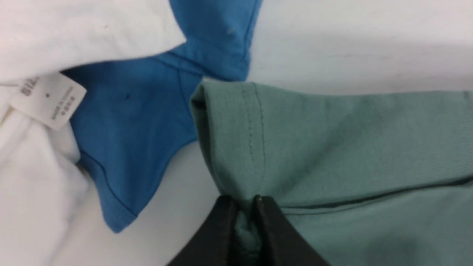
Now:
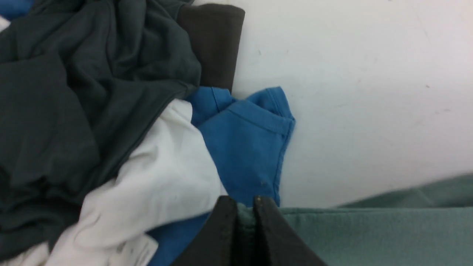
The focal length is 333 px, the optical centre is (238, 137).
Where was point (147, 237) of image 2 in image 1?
[70, 79]
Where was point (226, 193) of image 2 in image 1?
[183, 38]
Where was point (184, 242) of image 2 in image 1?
[124, 92]
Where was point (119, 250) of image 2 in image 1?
[26, 91]
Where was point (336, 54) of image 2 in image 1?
out of view
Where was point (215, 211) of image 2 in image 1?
on the gripper
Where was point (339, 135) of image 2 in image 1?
out of view
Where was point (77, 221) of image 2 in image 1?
out of view
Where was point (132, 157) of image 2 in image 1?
out of view
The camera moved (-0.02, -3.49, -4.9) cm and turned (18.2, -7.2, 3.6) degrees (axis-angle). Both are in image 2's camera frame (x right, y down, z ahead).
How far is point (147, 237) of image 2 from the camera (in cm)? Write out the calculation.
Same point in image 1: (70, 79)
Lens distortion: small
With the camera's turn undone = (70, 79) rotated by (-18.2, 7.2, -3.6) degrees = (120, 195)
Disparity in y = 195 - 237 = -42 px
Pixels from centre = 195 - 137 = 58 px
Depth = (focal length × move down - pixels from centre × move ahead) / disparity = (333 × (-3.49) - 58 × (-4.9)) / (-42) = (-1162.17 - (-284.2)) / (-42) = -877.97 / (-42) = 20.9 cm
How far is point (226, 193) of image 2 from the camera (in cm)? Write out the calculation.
Same point in image 1: (183, 38)
Lens distortion: small
With the camera's turn undone = (183, 38) rotated by (-18.2, 7.2, -3.6) degrees = (224, 149)
Disparity in y = 149 - 193 = -44 px
Pixels from centre = 149 - 137 = 12 px
Depth = (focal length × move down - pixels from centre × move ahead) / disparity = (333 × (-3.49) - 12 × (-4.9)) / (-44) = (-1162.17 - (-58.8)) / (-44) = -1103.37 / (-44) = 25.1 cm
